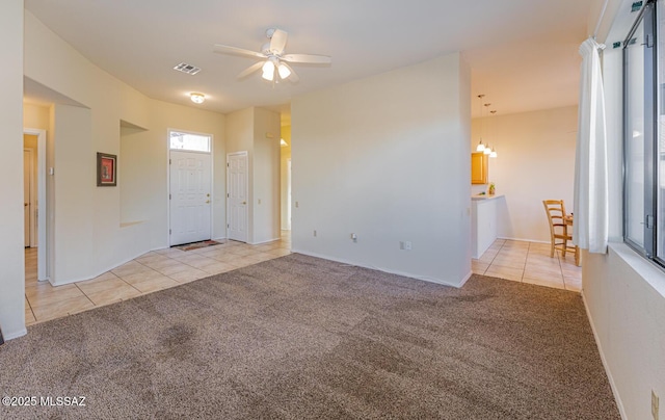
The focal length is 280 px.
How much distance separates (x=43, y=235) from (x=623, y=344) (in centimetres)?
630

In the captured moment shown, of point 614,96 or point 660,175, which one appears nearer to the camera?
point 660,175

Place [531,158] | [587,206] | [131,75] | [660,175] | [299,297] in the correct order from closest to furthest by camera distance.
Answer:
1. [660,175]
2. [587,206]
3. [299,297]
4. [131,75]
5. [531,158]

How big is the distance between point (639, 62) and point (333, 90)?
3.84 metres

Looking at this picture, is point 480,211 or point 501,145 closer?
point 480,211

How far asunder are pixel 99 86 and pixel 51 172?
141cm

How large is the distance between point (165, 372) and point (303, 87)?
455 centimetres

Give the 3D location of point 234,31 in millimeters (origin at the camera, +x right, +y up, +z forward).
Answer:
(-1113, 2020, 3180)

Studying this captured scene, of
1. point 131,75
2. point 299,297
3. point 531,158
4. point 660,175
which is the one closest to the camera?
point 660,175

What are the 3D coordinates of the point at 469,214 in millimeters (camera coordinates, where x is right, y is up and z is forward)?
(2032, -70, 4172)

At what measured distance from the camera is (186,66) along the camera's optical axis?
4117 mm

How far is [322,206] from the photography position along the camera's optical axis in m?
5.25

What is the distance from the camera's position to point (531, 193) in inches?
260

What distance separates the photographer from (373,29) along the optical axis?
3.15 meters

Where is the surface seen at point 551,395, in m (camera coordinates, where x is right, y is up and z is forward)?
(1.40, -1.19, 1.80)

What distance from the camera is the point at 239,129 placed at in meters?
6.65

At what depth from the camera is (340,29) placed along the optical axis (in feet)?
10.3

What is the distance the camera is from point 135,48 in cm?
359

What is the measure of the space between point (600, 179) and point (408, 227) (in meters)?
2.34

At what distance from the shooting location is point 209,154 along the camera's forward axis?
6.73 meters

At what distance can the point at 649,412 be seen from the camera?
1277mm

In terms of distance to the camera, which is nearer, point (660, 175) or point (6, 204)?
point (660, 175)

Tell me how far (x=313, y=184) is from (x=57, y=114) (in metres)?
3.76
